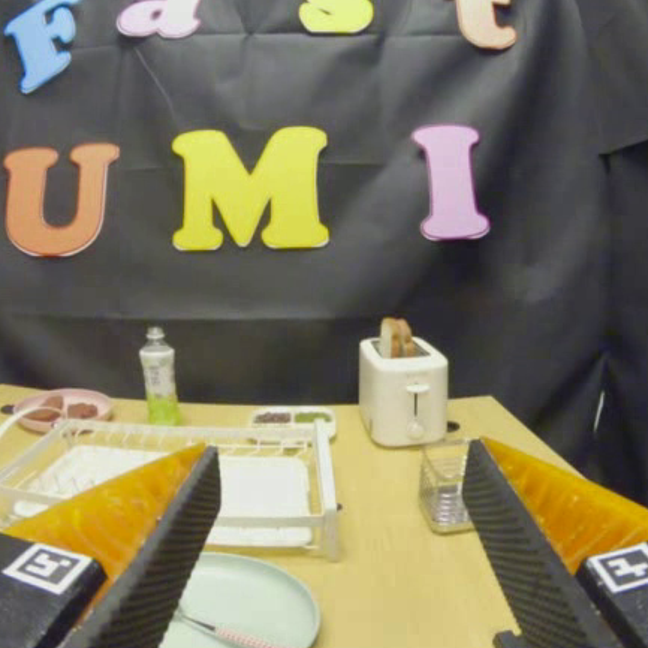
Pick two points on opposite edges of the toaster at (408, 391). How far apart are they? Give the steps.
Physical size ≈ 13.7 cm
Edges: (359, 391), (446, 391)
Size in the image = 446 - 359 = 87 px
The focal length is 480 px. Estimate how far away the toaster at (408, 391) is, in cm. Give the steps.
Distance = focal length × physical size / size in the image = 480 × 13.7 / 87 = 75.6 cm
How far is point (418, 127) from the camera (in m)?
1.072
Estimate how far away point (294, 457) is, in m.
0.649
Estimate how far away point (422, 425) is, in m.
0.723
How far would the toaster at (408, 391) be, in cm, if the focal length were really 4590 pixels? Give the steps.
Distance = focal length × physical size / size in the image = 4590 × 13.7 / 87 = 722.8 cm
